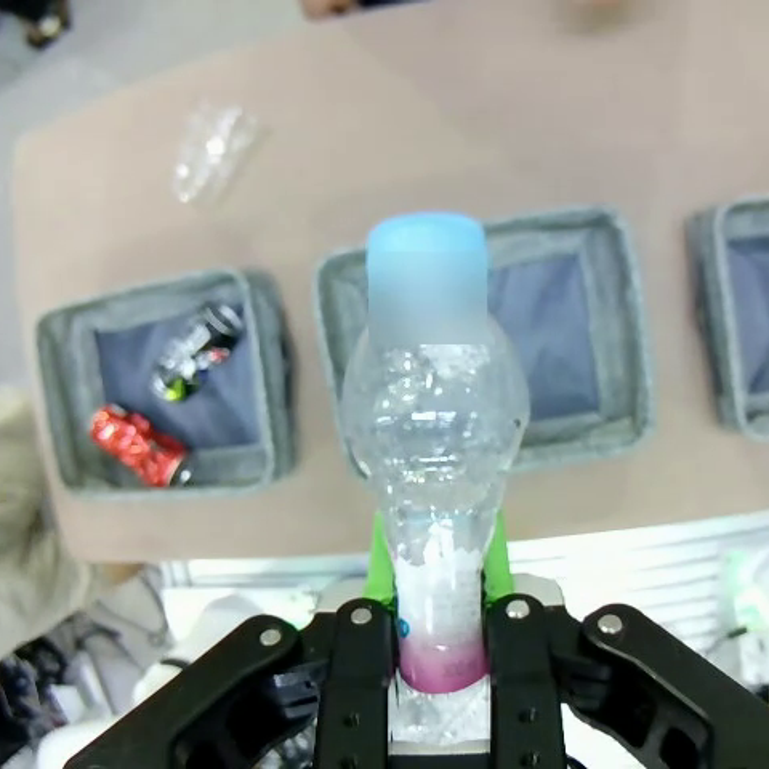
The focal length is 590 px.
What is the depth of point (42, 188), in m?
0.646
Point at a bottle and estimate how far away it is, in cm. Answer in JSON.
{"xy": [436, 407], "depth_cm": 11.4}
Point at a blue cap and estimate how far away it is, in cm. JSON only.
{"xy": [425, 257], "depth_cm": 12.0}
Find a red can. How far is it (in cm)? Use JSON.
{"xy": [122, 433], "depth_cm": 61.0}
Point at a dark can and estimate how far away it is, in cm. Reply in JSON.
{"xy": [215, 329], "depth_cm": 57.8}
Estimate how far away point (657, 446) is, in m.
0.565
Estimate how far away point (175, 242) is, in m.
0.622
